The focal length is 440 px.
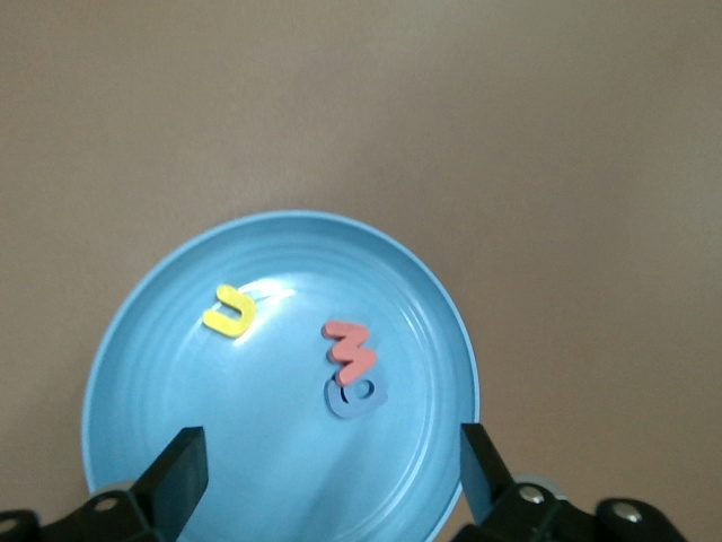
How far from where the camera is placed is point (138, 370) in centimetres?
20.8

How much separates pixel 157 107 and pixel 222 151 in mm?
42

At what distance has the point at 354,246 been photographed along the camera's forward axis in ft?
0.818

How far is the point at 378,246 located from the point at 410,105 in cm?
11.0

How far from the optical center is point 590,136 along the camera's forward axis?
343 mm

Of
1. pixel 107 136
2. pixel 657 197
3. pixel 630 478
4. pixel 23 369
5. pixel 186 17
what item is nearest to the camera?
pixel 23 369

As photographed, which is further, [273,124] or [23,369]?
[273,124]

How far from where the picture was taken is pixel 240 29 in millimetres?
262

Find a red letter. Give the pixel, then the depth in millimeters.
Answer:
(355,351), 239 millimeters

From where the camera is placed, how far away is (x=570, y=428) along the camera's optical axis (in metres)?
0.296

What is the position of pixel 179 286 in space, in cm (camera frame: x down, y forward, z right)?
(0.7, 21.8, -9.2)

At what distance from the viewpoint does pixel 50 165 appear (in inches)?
8.63

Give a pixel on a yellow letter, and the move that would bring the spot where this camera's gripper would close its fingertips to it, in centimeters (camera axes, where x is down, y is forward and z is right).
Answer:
(247, 317), offset (-3.6, 6.5, -5.0)

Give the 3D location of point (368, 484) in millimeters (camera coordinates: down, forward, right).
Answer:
(117, 240, 3)

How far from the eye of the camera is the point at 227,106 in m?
0.253

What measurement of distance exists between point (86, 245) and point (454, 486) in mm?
231

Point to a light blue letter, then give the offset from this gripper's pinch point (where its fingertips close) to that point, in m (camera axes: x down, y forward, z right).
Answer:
[359, 395], offset (0.010, 0.083, 0.008)

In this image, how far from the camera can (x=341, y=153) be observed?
272mm

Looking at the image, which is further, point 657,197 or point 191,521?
point 657,197

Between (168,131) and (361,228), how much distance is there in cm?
12.0
